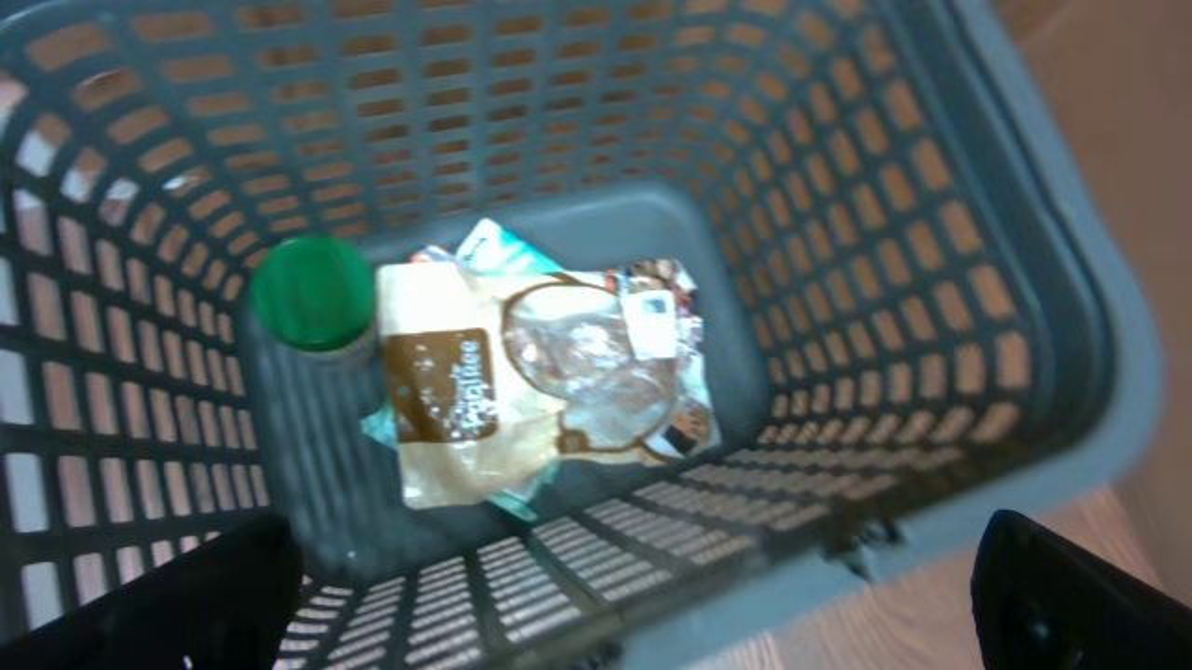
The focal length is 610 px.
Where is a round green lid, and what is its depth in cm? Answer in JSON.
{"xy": [311, 296], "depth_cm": 34.1}
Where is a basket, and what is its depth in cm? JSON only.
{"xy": [805, 146], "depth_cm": 37.7}
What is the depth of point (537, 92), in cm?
35.2
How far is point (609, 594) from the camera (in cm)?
22.1
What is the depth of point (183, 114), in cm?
27.6
